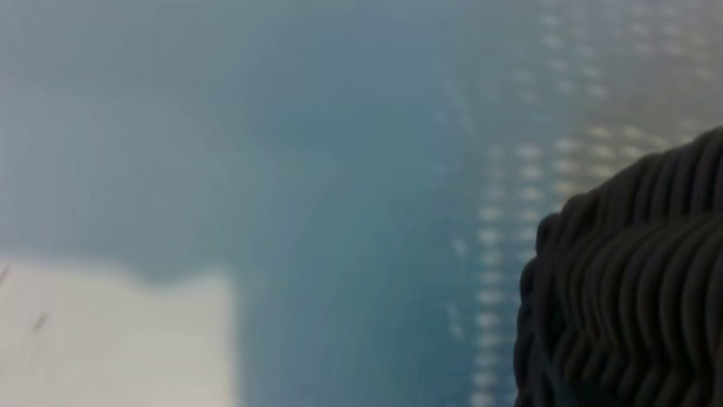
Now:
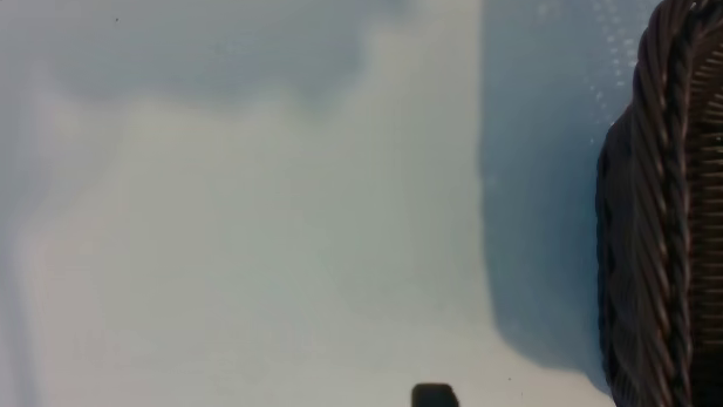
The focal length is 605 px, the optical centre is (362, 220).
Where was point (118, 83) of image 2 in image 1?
out of view
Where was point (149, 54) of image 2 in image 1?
out of view
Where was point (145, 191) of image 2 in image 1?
out of view
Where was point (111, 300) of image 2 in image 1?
out of view
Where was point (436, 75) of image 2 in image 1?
out of view
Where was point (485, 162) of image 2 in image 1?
out of view
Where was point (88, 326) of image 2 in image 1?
out of view
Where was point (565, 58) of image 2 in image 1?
out of view
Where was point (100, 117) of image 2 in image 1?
out of view
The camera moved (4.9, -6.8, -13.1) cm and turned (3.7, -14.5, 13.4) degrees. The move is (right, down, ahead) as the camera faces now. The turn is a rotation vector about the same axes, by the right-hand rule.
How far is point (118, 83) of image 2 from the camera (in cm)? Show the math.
Same point in image 1: out of view, so can't triangulate
Depth ≈ 28.6 cm
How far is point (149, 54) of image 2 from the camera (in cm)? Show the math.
Same point in image 1: out of view, so can't triangulate
Depth ≈ 28.6 cm
